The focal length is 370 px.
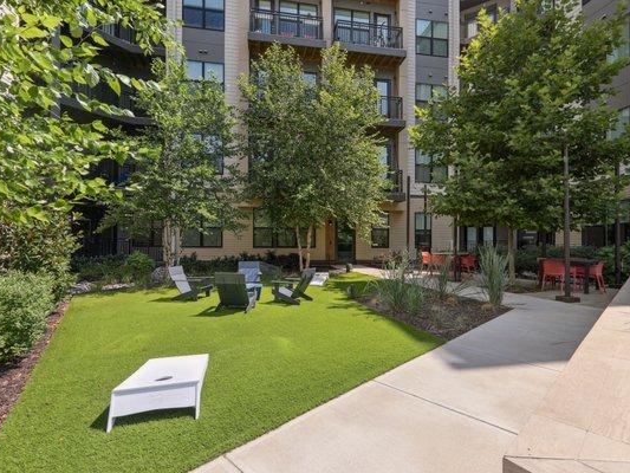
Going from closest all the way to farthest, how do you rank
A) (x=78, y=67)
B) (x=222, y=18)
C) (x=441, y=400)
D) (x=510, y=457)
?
(x=510, y=457)
(x=78, y=67)
(x=441, y=400)
(x=222, y=18)

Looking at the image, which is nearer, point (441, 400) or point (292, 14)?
point (441, 400)

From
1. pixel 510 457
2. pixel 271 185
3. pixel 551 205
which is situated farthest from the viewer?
pixel 271 185

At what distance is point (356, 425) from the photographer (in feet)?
11.9

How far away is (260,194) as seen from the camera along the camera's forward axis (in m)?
15.8

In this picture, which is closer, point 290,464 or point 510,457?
point 510,457

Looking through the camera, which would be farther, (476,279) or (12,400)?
(476,279)

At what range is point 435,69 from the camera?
870 inches

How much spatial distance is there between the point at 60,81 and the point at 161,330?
17.1 ft

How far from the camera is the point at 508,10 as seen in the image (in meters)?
23.8

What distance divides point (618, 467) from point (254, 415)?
119 inches

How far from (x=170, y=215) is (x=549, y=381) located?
1267 cm

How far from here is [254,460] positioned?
10.4 ft

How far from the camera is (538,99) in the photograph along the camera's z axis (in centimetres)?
1045

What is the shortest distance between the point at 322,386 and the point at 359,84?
1428cm

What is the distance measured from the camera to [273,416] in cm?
382

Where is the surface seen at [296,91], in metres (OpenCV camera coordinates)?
(-0.77, -5.99, 15.52)

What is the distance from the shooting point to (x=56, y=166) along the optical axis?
3675mm

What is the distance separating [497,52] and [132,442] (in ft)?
42.1

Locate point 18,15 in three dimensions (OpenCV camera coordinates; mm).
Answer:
(-2414, -1797, 3114)

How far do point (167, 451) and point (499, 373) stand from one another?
12.9ft

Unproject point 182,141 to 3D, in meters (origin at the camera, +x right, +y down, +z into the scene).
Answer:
(-4.94, -3.56, 14.14)

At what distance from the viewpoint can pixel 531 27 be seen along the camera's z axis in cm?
1062
